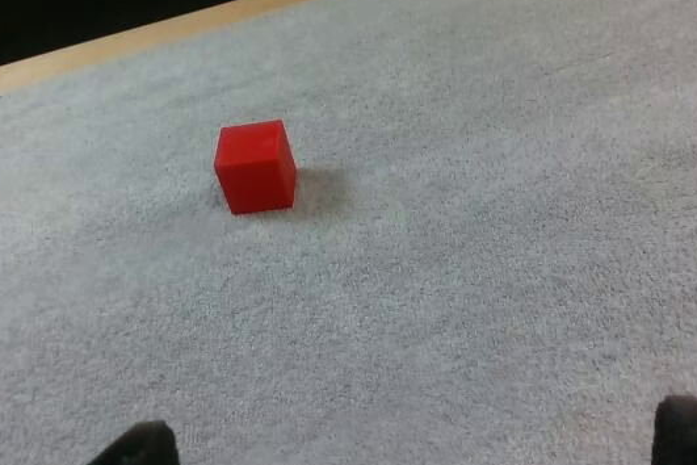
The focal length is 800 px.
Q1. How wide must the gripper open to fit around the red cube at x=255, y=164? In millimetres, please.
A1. Looks like 50 mm.

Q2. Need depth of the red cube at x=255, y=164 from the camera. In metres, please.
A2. I'd estimate 0.456 m.

